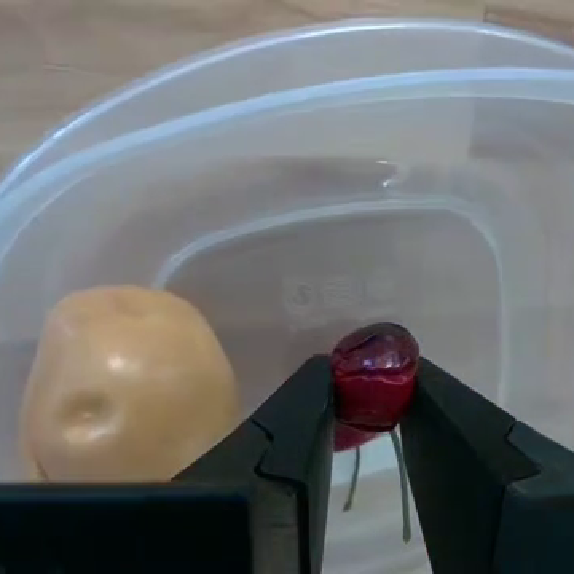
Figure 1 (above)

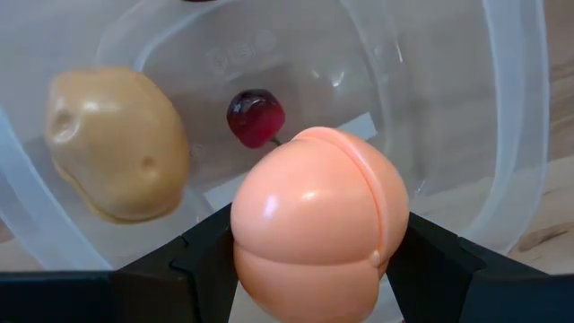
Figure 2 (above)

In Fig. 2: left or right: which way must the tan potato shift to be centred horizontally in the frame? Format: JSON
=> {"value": "right"}
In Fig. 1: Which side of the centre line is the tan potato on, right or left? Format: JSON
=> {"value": "left"}
